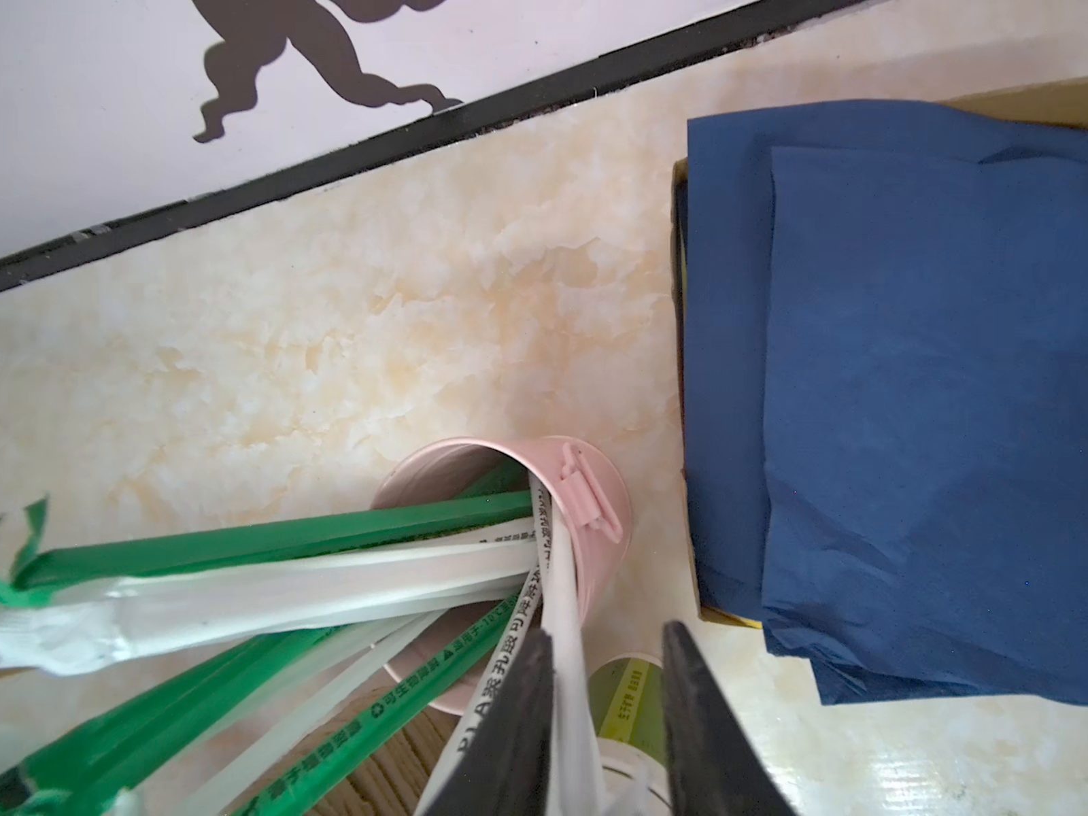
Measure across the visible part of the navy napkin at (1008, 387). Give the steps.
Physical size ~ 20.2 cm
Edges: (1008, 154), (1008, 692)
Size in pixels = 692 - 154 = 538 px
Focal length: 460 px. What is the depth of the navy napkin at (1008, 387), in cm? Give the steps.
Depth = focal length * physical size / size in pixels = 460 * 20.2 / 538 = 17.3 cm
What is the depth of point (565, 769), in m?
0.091
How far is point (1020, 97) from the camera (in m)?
0.203
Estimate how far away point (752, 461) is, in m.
0.199
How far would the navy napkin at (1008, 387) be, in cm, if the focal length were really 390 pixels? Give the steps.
Depth = focal length * physical size / size in pixels = 390 * 20.2 / 538 = 14.6 cm
